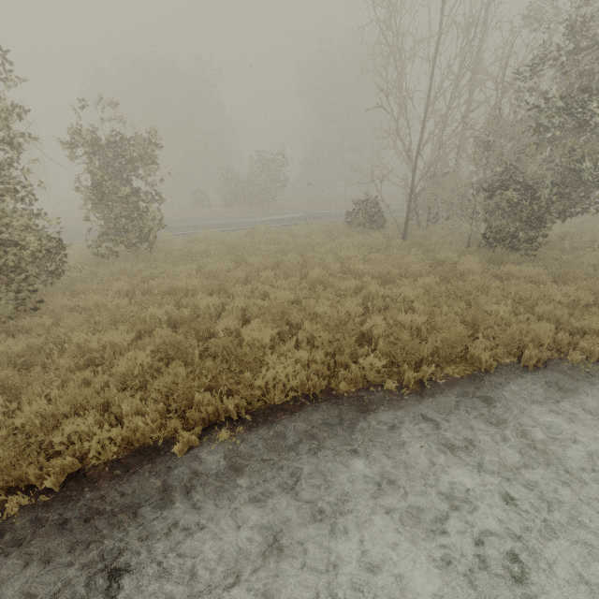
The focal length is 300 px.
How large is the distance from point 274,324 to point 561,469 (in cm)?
495

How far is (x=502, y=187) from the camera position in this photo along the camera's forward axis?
10.4 metres

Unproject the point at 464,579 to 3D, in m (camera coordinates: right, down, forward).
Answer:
(1.54, 2.61, 2.79)

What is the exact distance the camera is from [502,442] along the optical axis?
408 cm

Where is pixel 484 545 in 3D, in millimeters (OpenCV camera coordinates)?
(1867, 2482, 3025)

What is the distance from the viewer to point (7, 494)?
3438 millimetres

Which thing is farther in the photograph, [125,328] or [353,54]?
[353,54]

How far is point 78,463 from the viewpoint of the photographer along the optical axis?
3.69 m

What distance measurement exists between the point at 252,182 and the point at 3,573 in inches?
1182

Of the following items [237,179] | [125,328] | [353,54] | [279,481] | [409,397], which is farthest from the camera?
[353,54]

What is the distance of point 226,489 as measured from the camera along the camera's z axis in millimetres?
3521

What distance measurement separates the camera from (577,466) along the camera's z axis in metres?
3.76

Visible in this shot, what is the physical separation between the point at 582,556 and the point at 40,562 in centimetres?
529

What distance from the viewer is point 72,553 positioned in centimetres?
296

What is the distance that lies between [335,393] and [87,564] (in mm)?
3455

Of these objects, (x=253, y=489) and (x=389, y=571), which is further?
(x=253, y=489)

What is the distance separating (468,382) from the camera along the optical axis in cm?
509

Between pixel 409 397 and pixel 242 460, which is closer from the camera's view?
pixel 242 460

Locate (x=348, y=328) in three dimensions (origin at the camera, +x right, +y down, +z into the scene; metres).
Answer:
(1.00, 0.60, 6.08)

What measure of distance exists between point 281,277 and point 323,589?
750cm

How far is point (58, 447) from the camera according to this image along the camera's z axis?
371 cm

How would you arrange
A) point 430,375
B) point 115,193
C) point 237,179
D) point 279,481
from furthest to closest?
point 237,179 → point 115,193 → point 430,375 → point 279,481

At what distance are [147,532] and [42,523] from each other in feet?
3.76
